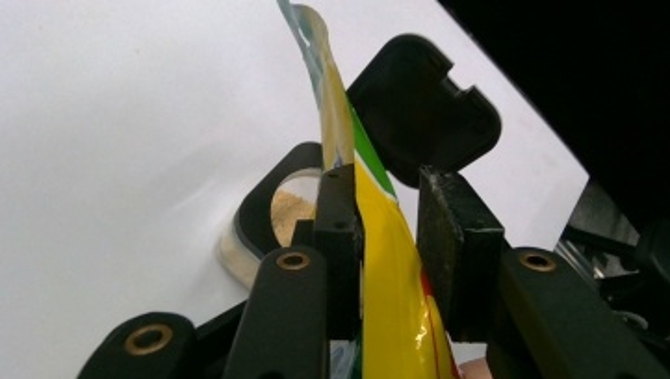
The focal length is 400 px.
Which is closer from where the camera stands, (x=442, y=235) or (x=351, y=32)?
(x=442, y=235)

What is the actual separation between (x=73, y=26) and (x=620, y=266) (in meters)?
1.621

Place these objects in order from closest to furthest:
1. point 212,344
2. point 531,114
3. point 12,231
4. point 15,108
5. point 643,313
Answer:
point 212,344 < point 12,231 < point 15,108 < point 643,313 < point 531,114

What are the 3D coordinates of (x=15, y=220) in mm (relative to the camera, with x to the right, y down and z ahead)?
(-181, 17, 233)

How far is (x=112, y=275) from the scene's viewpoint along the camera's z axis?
24.4cm

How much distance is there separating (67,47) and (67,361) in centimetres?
20.0

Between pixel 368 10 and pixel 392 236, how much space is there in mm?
367

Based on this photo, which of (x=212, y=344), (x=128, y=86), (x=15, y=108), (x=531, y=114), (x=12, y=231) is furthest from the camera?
(x=531, y=114)

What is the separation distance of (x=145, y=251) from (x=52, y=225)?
52 millimetres

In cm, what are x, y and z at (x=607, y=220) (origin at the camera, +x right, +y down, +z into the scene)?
(101.4, 11.4, 145.0)

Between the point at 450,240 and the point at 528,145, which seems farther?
the point at 528,145

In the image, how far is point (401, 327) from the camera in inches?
3.19

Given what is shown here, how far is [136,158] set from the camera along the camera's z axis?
0.889 ft

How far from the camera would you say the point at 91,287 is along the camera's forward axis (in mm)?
238

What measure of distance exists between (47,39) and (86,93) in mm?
44

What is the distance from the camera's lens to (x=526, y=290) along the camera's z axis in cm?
6.6

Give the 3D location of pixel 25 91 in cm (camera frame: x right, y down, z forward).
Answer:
(-19.3, -6.1, 25.7)

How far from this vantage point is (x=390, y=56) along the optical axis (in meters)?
0.195

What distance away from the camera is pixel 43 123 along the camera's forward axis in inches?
10.05

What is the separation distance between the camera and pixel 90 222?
0.814ft

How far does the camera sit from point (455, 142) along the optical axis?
0.204 m

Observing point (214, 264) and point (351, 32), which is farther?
point (351, 32)

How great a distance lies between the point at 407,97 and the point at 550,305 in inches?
6.11
